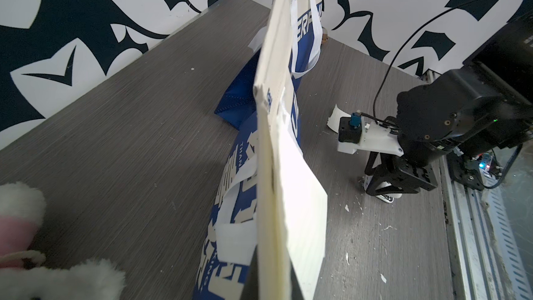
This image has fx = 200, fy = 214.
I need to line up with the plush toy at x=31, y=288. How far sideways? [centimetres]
About 20.2 cm to the left, I think.

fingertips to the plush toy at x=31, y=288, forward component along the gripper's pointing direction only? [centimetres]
It's 4.1 cm.

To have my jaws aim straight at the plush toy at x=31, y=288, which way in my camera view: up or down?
Down from the camera's view.

